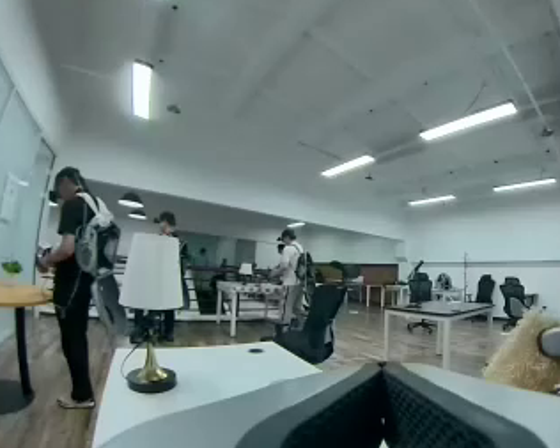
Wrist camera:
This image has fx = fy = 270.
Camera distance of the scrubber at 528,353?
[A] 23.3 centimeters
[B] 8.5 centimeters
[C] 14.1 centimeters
[C] 14.1 centimeters

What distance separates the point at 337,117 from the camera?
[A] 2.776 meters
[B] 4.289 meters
[B] 4.289 meters

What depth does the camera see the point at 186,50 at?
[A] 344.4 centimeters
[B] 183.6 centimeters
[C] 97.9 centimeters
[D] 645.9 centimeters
[A] 344.4 centimeters

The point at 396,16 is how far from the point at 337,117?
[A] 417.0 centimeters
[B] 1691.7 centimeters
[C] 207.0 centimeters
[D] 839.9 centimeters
[C] 207.0 centimeters

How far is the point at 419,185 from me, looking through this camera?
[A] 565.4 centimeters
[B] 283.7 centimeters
[A] 565.4 centimeters

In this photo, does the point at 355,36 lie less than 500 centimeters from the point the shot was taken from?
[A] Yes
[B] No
[A] Yes

